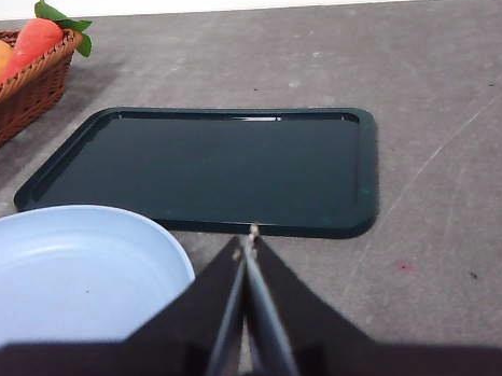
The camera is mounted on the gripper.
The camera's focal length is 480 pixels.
the dark tray at (217, 168) lateral side vs the fingertips ... left
approach-axis distance from the gripper tips to the dark tray at (217, 168) ... 239 mm
